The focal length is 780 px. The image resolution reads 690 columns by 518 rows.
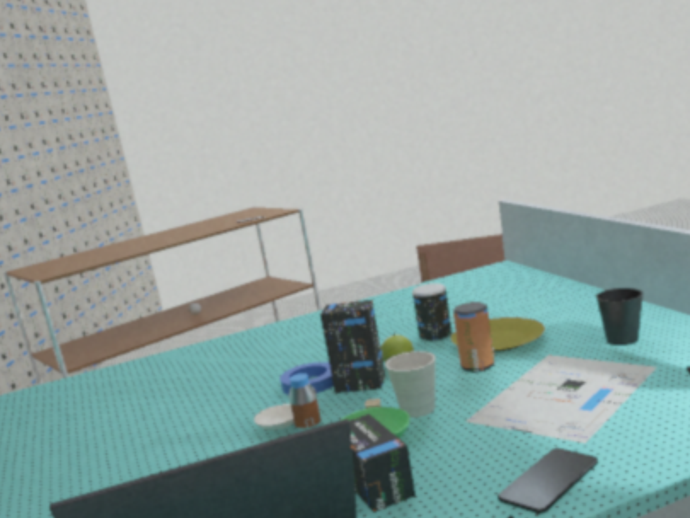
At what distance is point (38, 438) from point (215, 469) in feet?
2.636

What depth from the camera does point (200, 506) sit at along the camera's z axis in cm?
87.4

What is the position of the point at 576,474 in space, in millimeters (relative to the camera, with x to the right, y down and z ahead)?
(312, 291, 1017)

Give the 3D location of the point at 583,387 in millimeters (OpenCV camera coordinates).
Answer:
(407, 220, 1296)

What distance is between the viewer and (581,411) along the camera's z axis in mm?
1211

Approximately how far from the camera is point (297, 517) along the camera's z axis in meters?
0.938

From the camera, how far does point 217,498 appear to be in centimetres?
87.5

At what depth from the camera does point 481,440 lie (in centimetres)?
117.9

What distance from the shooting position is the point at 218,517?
893 mm

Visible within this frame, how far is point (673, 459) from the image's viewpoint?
3.359 ft

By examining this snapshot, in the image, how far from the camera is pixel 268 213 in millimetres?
2338

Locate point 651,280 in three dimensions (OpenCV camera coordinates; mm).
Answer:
(655, 45, 1625)

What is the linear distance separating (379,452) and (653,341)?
26.90 inches

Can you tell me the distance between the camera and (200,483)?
854 mm
